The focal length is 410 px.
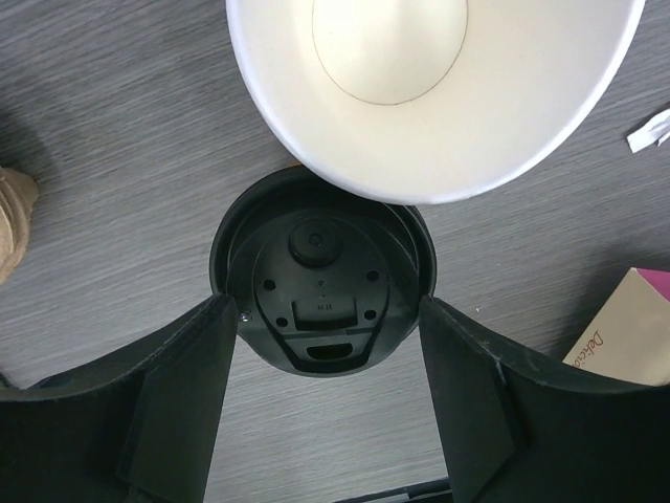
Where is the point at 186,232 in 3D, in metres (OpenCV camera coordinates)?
(-0.091, -0.013, 0.251)

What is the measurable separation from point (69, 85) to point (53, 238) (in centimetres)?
9.5

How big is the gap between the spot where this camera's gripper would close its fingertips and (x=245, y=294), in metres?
0.03

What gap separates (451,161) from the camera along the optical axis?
11.3 cm

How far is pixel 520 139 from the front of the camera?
0.10 meters

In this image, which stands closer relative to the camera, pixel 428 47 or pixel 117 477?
pixel 117 477

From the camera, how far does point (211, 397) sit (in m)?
0.12

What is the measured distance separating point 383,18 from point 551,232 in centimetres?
16.6

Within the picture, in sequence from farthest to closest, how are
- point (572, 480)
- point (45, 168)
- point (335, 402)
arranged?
point (335, 402) → point (45, 168) → point (572, 480)

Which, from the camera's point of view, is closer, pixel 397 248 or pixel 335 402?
pixel 397 248

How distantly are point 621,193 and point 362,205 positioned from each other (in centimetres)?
19.4

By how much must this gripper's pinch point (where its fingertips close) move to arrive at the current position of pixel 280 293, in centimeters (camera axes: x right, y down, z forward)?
(-1.7, -0.4, 0.2)

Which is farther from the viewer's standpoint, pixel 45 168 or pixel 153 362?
pixel 45 168

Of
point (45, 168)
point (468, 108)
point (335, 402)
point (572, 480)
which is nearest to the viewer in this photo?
point (572, 480)

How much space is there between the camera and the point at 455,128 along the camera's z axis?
0.13 m

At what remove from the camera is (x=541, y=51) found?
0.11 m

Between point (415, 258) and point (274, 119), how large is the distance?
0.07 metres

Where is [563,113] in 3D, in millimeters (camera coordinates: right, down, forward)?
(54, -33, 97)

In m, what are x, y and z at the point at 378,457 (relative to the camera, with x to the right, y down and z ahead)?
(0.036, 0.174, 0.349)

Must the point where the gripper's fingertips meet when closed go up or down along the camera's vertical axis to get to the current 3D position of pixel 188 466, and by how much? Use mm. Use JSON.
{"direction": "down", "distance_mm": 34}

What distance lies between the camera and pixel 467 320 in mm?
114

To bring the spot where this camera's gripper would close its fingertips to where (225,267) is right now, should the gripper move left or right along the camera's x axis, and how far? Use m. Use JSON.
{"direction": "left", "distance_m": 0.037}

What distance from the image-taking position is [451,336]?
0.11 m

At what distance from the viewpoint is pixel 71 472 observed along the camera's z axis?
59mm

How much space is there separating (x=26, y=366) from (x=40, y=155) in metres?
0.17

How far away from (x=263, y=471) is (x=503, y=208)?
293mm

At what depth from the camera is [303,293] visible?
15.1cm
